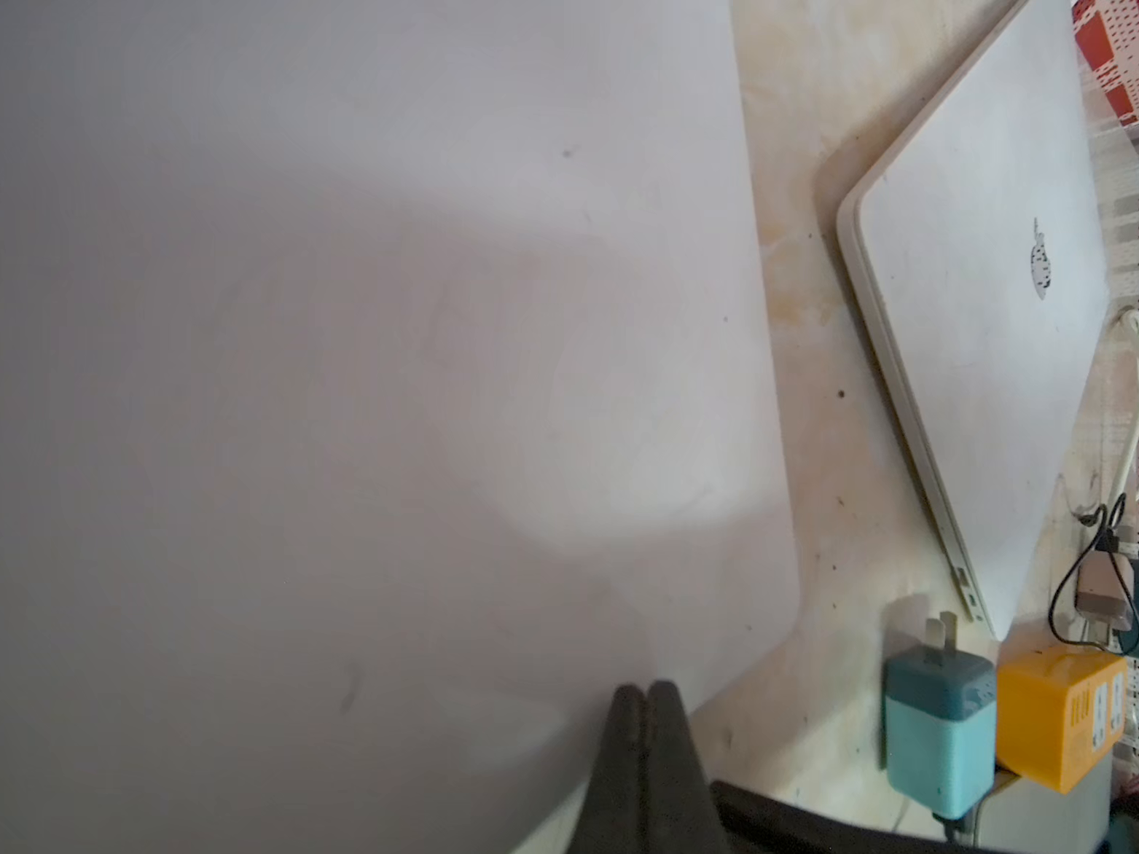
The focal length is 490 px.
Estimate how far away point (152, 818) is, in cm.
5.8
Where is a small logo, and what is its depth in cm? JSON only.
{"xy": [1041, 269], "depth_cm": 25.8}
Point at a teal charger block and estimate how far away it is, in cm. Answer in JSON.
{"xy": [938, 734], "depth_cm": 17.3}
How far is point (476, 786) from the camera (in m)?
0.080
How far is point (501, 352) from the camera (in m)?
0.081
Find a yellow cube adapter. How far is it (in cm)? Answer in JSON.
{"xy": [1063, 707], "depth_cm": 24.1}
